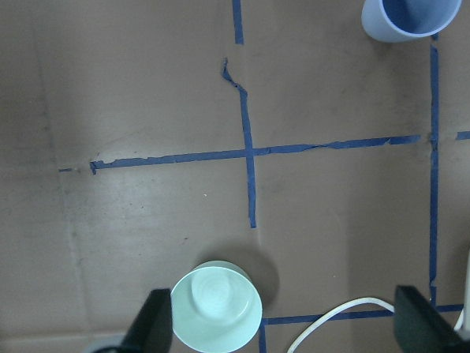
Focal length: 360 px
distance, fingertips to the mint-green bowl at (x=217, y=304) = 371 millimetres
